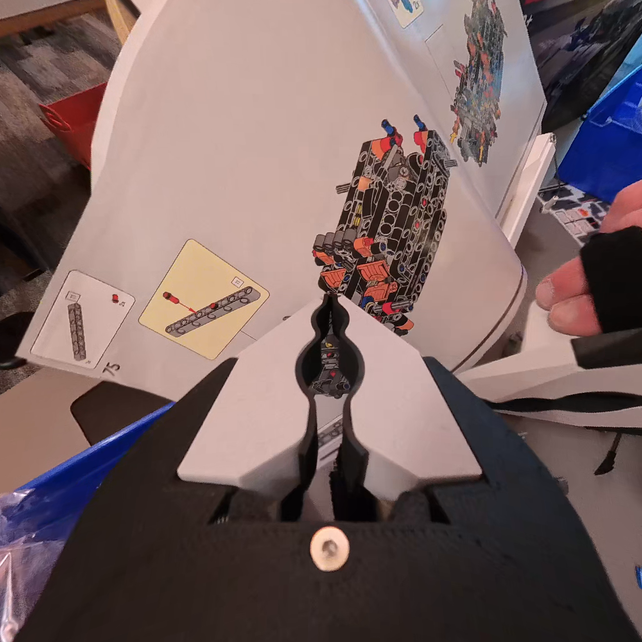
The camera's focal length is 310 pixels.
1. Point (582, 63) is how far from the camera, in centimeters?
47.7 centimeters.
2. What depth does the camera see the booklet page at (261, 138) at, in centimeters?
12.2 centimeters.
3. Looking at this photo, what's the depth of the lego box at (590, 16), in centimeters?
40.9 centimeters.
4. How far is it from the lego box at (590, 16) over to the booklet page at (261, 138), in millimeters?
573 millimeters.
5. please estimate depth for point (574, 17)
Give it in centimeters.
39.5 centimeters.
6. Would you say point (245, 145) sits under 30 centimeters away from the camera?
Yes.
